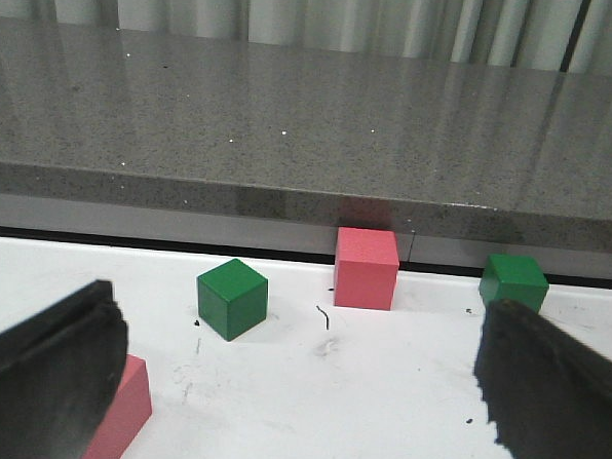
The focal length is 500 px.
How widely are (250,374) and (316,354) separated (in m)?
0.064

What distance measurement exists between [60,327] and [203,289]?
390 mm

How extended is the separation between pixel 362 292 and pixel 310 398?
126 mm

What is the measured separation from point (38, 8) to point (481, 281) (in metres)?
1.054

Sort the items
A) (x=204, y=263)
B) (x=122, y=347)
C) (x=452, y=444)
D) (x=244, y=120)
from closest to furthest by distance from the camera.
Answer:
(x=122, y=347) < (x=452, y=444) < (x=204, y=263) < (x=244, y=120)

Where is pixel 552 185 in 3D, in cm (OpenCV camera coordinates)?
(28.8, -5.2, 58.5)

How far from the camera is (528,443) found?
3.68 inches

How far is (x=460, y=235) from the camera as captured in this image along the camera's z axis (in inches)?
21.65

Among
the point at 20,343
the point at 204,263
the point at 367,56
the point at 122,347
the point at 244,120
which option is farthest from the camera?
the point at 367,56

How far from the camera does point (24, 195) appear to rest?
557 millimetres

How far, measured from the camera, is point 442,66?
1.011 metres

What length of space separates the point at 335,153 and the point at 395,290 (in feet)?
0.595

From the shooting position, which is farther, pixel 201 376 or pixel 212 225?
pixel 212 225

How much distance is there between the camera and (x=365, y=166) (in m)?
0.589

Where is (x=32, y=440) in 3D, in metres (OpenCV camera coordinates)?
(-0.042, 0.032, 0.079)

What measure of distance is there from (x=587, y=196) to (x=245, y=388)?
428 mm

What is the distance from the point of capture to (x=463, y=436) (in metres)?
0.407

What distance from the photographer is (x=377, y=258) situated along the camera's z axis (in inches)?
19.49

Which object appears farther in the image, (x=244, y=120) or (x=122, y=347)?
(x=244, y=120)

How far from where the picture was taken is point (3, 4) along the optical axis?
104.8cm

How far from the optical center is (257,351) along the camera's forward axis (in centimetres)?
46.4

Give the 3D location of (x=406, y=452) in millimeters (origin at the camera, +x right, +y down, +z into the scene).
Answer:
(76, 169, 391)
